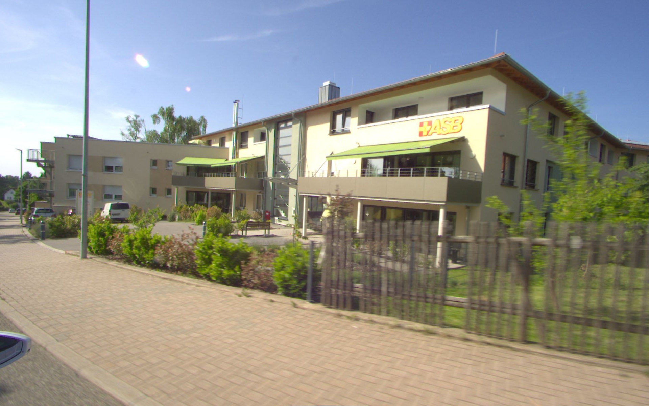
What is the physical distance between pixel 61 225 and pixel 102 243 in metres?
10.0

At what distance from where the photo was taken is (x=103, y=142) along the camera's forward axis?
1390 inches

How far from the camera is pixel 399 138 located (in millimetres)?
18750

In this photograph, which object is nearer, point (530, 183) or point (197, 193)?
point (530, 183)

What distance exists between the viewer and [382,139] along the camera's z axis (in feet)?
64.5

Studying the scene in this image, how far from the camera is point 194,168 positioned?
120ft

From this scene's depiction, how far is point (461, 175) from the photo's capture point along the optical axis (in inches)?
544

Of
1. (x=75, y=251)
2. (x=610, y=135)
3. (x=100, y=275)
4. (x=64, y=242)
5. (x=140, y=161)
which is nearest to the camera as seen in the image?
(x=100, y=275)

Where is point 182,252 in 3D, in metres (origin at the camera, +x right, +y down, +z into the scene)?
(-3.19, 0.93, 7.42)

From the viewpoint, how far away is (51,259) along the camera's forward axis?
9.59 meters

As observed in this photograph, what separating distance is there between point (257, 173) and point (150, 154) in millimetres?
13072

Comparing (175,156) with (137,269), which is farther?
(175,156)

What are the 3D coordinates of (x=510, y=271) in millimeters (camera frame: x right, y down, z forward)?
(7835, 2538, 14027)

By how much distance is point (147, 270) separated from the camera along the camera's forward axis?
760cm

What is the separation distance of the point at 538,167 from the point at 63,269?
74.5ft

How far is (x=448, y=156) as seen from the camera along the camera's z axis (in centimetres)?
1882

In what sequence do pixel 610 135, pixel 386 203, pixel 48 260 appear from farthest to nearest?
pixel 610 135 → pixel 386 203 → pixel 48 260

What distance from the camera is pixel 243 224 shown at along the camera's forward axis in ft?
76.1

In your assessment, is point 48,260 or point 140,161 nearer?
point 48,260

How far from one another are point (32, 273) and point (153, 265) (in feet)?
8.43

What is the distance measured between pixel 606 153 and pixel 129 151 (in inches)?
1853

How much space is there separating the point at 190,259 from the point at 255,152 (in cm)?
2499

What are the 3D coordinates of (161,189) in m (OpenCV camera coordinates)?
(-17.73, -2.07, 35.92)
